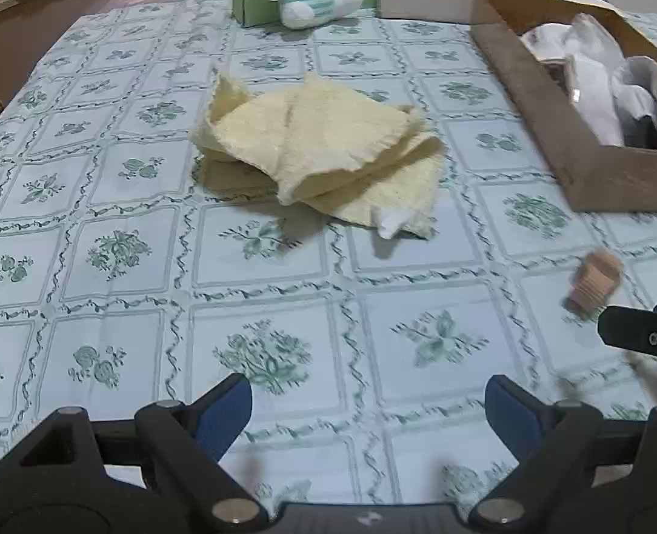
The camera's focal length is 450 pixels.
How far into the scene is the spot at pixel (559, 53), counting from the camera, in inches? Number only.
15.3
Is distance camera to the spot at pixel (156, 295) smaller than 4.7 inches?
no
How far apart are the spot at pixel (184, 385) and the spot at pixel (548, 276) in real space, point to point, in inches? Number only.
9.1
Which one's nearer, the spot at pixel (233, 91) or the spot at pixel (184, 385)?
spot at pixel (184, 385)
